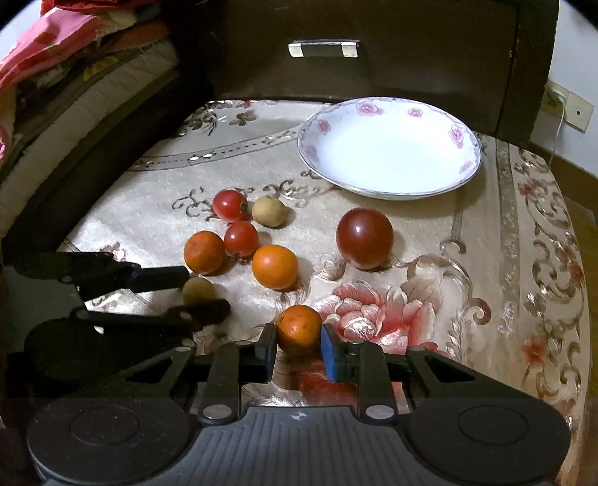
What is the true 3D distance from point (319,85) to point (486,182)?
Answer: It's about 24.8 cm.
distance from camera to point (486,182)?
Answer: Around 22.3 cm.
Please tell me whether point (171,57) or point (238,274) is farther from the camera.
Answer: Point (171,57) is farther.
